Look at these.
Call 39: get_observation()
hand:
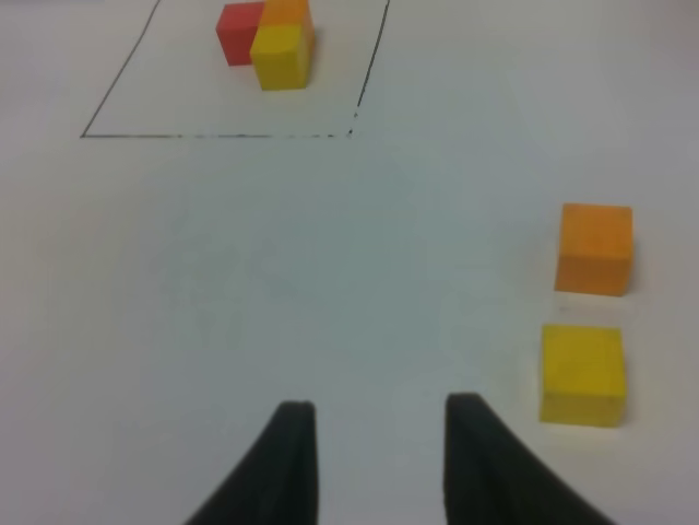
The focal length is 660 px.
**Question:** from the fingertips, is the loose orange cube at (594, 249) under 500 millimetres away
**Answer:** Yes

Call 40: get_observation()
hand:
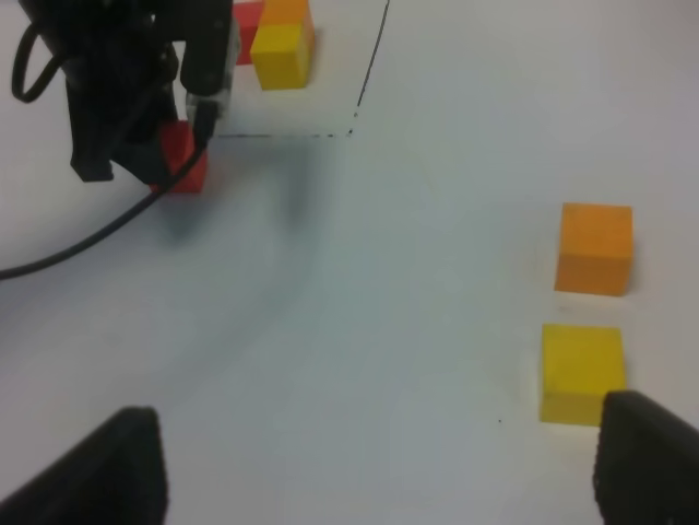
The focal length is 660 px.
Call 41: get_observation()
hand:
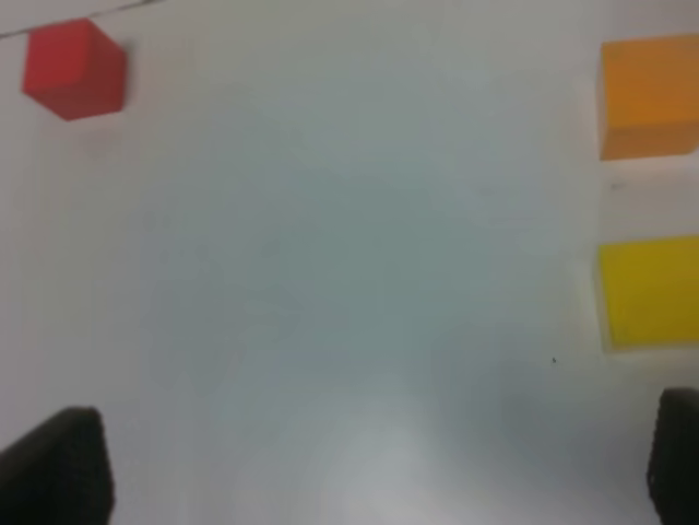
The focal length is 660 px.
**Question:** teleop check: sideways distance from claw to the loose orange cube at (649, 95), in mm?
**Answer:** 123 millimetres right

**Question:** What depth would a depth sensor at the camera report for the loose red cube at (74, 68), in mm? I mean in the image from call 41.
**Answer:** 363 millimetres

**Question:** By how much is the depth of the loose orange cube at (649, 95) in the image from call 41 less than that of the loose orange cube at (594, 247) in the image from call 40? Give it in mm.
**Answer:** 110 millimetres

